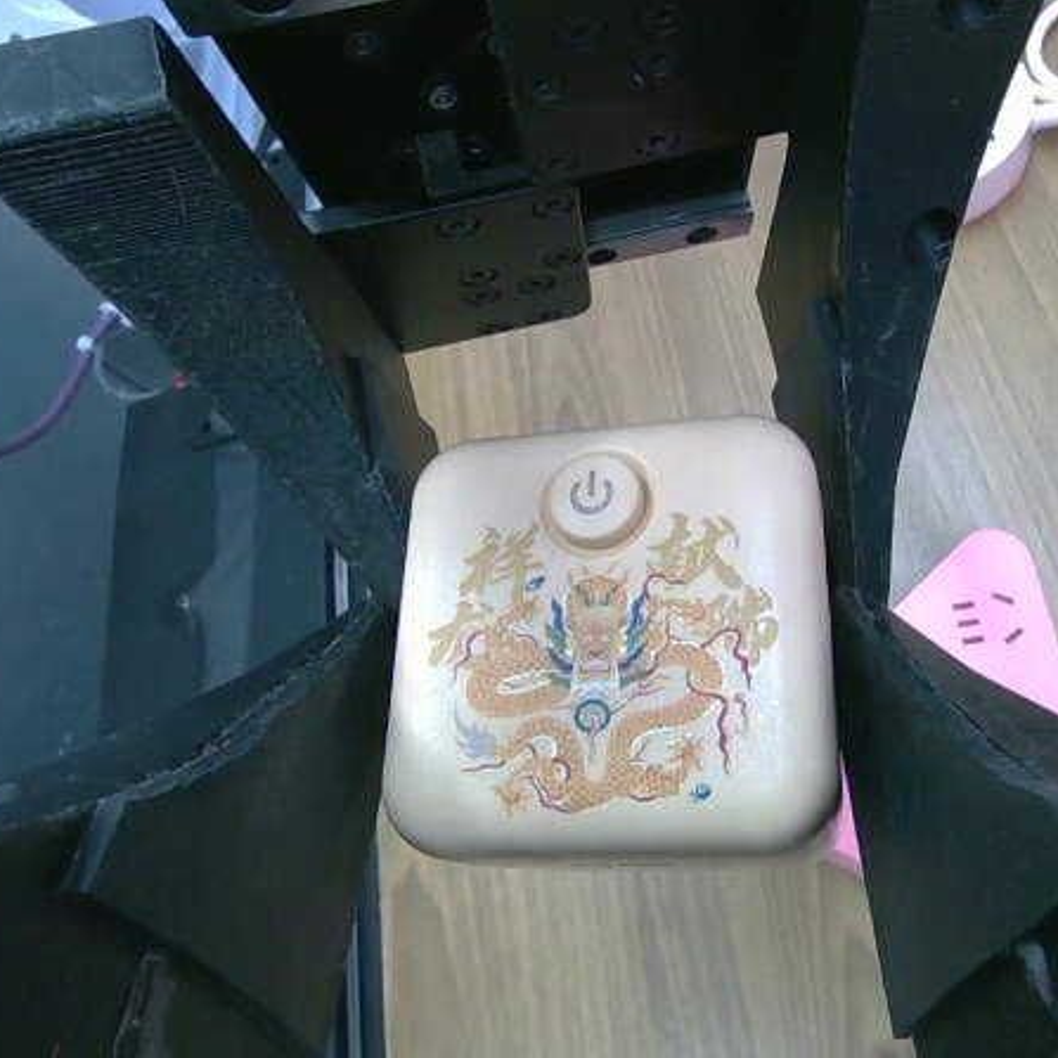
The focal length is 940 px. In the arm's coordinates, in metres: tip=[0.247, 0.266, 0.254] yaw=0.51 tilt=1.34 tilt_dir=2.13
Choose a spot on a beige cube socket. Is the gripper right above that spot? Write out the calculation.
Beige cube socket: pixel (616, 697)
Where the gripper would land: (617, 616)
Error right in the image ≈ 0.008 m
Error up in the image ≈ -0.019 m
Image right, in the arm's axes = (cos(yaw), sin(yaw)) = (cos(0.51), sin(0.51)) = (0.873, 0.488)
Image up, in the arm's axes = (-sin(yaw), cos(yaw)) = (-0.488, 0.873)
Move = error right × image right + error up × image up = 0.008 × (0.873, 0.488) + (-0.019) × (-0.488, 0.873) = (0.016, -0.013) m
Goal = tip + move = (0.247, 0.266) + (0.016, -0.013) = (0.263, 0.253) m
Distance to move = √(0.016² + (-0.013)²) = 0.021 m
Lined up (within 0.02 m)? 0.021 ≥ 0.02, so no
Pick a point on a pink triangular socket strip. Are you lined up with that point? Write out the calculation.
Pink triangular socket strip: pixel (981, 602)
Where the gripper would land: (617, 616)
Error right in the image ≈ 0.077 m
Error up in the image ≈ 0.064 m
Image right, in the arm's axes = (cos(yaw), sin(yaw)) = (cos(0.51), sin(0.51)) = (0.873, 0.488)
Image up, in the arm's axes = (-sin(yaw), cos(yaw)) = (-0.488, 0.873)
Move = error right × image right + error up × image up = 0.077 × (0.873, 0.488) + 0.064 × (-0.488, 0.873) = (0.036, 0.093) m
Goal = tip + move = (0.247, 0.266) + (0.036, 0.093) = (0.283, 0.359) m
Distance to move = √(0.036² + 0.093²) = 0.100 m
Lined up (within 0.02 m)? 0.100 ≥ 0.02, so no
